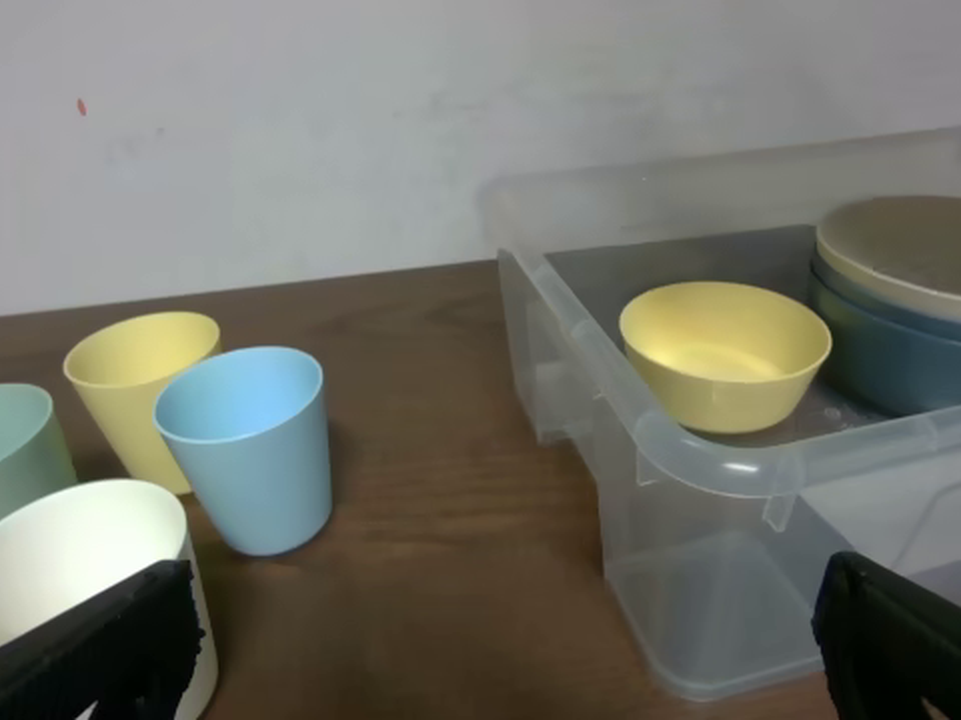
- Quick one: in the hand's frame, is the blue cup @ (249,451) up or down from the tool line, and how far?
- 0.084 m down.
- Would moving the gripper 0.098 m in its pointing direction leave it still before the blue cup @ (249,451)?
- Yep.
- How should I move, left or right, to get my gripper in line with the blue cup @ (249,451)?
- Left.
